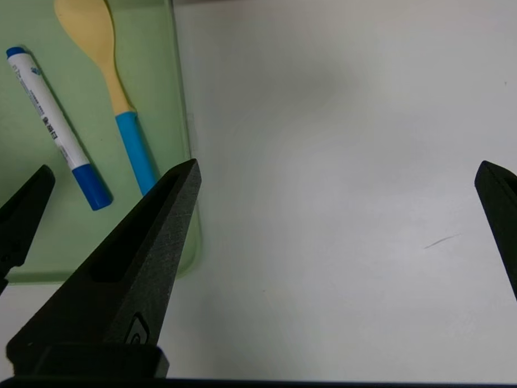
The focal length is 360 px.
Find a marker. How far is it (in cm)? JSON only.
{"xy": [51, 126], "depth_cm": 29.3}
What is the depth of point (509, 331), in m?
0.30
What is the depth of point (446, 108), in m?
0.28
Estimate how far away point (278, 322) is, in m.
0.32
